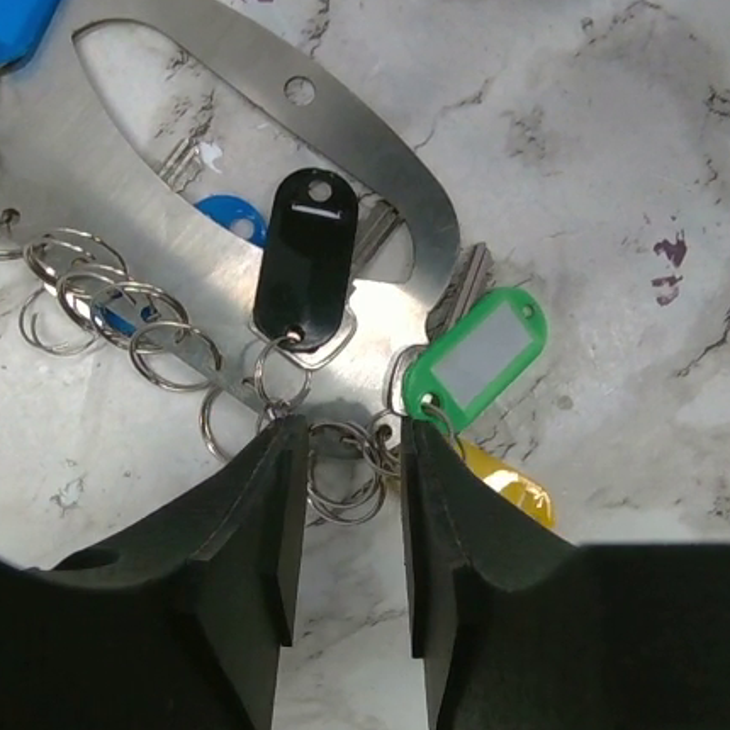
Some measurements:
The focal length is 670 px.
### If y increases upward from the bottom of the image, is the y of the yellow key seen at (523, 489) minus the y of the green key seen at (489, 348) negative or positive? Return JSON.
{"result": "negative"}

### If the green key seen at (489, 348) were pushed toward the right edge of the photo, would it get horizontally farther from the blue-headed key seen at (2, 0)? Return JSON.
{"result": "yes"}

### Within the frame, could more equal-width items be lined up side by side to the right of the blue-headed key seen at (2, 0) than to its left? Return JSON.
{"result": "yes"}

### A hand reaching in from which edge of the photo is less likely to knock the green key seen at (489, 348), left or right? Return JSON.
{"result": "left"}

